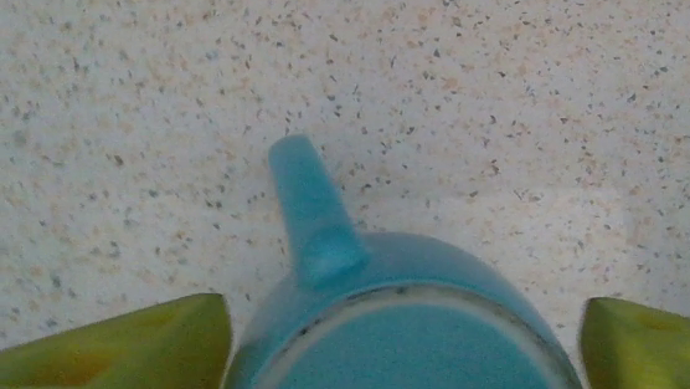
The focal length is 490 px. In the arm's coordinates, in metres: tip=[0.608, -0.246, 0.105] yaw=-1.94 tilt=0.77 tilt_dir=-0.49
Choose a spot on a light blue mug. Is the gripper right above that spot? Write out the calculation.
Light blue mug: at (392, 338)
Going straight down, the gripper lands at: (403, 322)
Offset right in the picture ≈ -0.004 m
Offset up in the picture ≈ -0.001 m
Picture right, in the arm's axes = (cos(yaw), sin(yaw)) = (cos(-1.94), sin(-1.94)) = (-0.361, -0.933)
Picture up, in the arm's axes = (-sin(yaw), cos(yaw)) = (0.933, -0.361)
Move = offset right × picture right + offset up × picture up = -0.004 × (-0.361, -0.933) + (-0.001) × (0.933, -0.361) = (0.001, 0.004) m
Target = tip + move = (0.608, -0.246) + (0.001, 0.004) = (0.609, -0.242) m
Length of the move = √(0.001² + 0.004²) = 0.004 m
Lined up (within 0.02 m)? 0.004 < 0.02, so yes
